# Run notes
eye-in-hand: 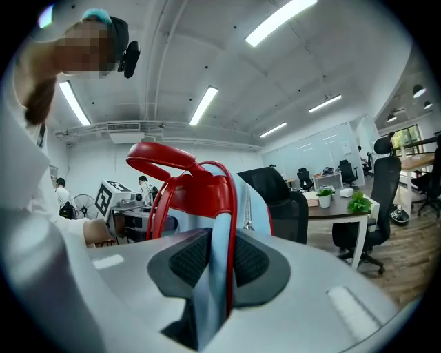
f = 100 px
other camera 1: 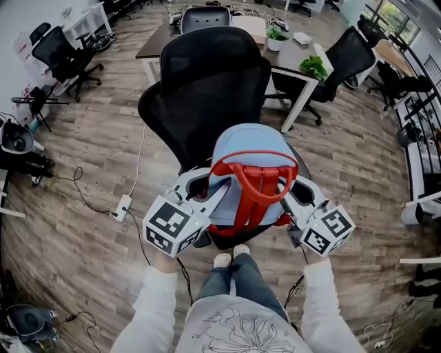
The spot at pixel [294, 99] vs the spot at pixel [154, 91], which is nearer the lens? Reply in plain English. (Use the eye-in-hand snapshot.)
The spot at pixel [154, 91] is closest.
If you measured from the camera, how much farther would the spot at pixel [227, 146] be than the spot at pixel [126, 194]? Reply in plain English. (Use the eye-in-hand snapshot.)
by 14.4ft
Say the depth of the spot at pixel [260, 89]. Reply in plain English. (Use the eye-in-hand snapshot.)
It's 8.5ft away.
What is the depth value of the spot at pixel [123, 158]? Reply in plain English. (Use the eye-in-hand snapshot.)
Around 8.5ft.
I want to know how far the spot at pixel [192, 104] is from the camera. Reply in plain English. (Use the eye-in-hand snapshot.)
9.2ft from the camera.
